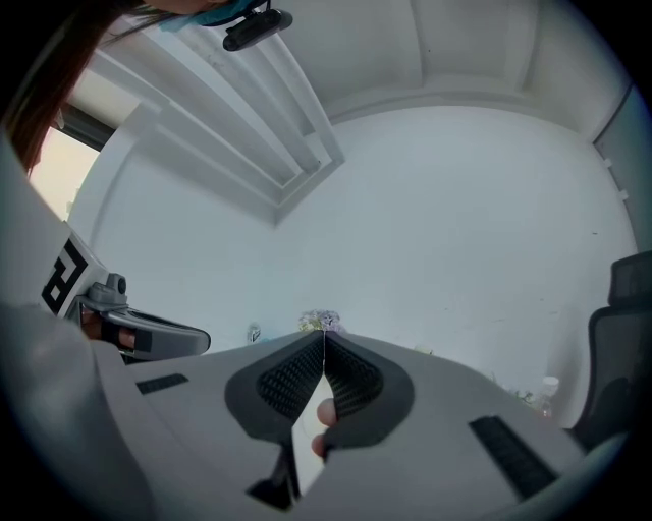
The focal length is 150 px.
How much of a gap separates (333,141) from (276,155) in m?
0.410

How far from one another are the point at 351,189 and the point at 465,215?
0.630m

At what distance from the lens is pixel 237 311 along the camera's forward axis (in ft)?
2.496

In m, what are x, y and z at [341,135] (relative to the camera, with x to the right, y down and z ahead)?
(0.114, -0.961, 1.022)

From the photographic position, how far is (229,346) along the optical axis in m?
0.677

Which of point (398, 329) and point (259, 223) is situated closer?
point (398, 329)

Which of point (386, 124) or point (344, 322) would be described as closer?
point (344, 322)

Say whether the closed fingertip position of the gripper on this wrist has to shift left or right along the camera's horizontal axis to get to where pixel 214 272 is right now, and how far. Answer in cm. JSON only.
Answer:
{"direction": "left", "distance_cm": 55.6}

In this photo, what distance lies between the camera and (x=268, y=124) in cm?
67.4

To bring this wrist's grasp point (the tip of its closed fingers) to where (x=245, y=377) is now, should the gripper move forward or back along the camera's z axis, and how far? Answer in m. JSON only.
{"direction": "back", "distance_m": 0.058}

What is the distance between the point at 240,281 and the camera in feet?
2.636

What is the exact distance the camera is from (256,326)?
826 mm

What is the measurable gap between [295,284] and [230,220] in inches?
20.70

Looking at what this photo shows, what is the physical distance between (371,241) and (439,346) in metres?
0.588

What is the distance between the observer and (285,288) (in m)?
0.916

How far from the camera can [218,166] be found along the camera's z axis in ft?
2.244

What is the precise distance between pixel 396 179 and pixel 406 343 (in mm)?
845

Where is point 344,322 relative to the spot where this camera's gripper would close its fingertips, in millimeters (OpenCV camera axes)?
(94, 266, 622)

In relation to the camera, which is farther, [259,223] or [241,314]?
[259,223]

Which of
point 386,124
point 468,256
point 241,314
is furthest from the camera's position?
point 386,124

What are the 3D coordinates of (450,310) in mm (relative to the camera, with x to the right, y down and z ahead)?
(535, 230, 543)

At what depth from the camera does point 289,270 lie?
0.932 m

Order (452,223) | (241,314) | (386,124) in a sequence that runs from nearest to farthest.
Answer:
(452,223), (241,314), (386,124)

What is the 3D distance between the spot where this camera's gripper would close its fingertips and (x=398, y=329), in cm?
66.6

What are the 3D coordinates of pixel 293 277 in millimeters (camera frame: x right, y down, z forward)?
(-200, 117, 907)

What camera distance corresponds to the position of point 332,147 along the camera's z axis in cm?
84.2

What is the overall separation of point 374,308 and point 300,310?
413 mm
